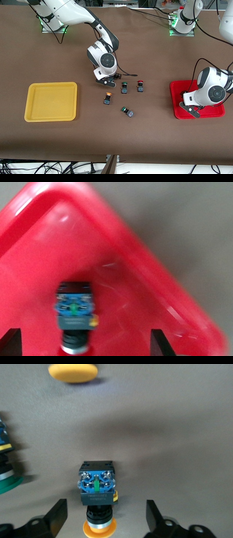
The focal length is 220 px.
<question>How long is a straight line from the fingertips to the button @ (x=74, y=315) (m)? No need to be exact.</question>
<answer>Around 0.04 meters.</answer>
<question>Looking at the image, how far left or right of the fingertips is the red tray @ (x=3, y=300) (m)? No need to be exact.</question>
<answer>0.09 meters left.</answer>
